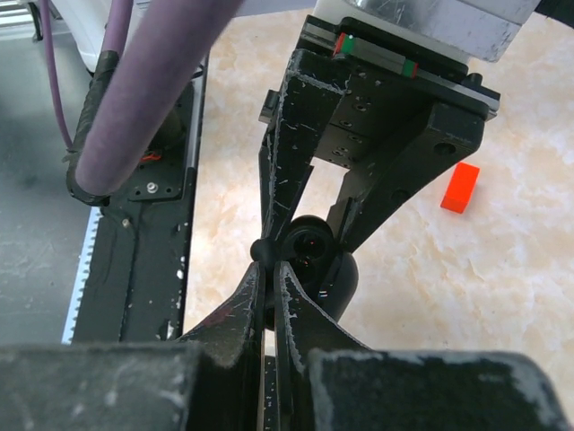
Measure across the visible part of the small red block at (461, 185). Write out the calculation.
True size ≈ 5.4 cm
Opposite edges: (452, 210), (469, 165)
Size in pixels = √((469 - 452)² + (210 - 165)²) = 48 px
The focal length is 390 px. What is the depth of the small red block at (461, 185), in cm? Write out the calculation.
Distance from the camera = focal length × true size / size in pixels = 390 × 5.4 / 48 = 43.9 cm
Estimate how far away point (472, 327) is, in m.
0.378
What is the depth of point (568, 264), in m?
0.394
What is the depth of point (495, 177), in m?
0.449
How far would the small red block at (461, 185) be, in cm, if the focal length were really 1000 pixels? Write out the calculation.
Distance from the camera = focal length × true size / size in pixels = 1000 × 5.4 / 48 = 112.5 cm
